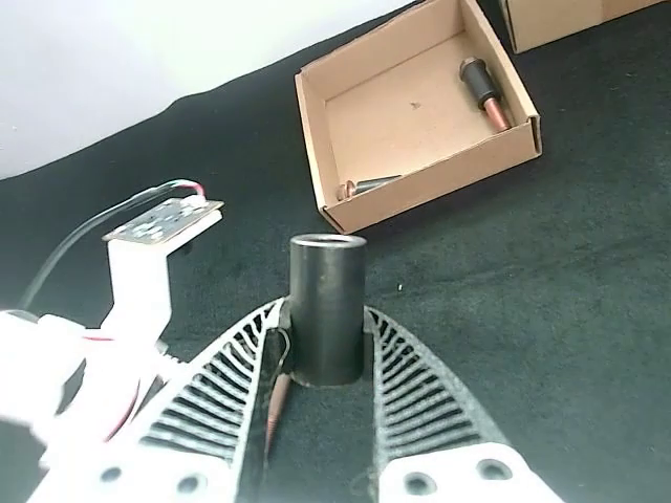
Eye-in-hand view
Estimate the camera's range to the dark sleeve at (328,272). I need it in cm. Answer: The scene depth at the dark sleeve at (328,272) is 11.9 centimeters.
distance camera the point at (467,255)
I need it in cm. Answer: Looking through the camera, the point at (467,255) is about 32.0 centimeters away.
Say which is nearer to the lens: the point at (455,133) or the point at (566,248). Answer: From the camera's viewpoint, the closer of the point at (455,133) and the point at (566,248) is the point at (566,248).
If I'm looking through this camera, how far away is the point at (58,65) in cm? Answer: Seen from the camera, the point at (58,65) lies at a depth of 51.5 centimeters.
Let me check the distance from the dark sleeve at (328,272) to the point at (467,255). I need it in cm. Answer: The estimated distance from the point at (467,255) to the dark sleeve at (328,272) is 22.1 centimeters.
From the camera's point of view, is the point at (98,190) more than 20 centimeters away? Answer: yes
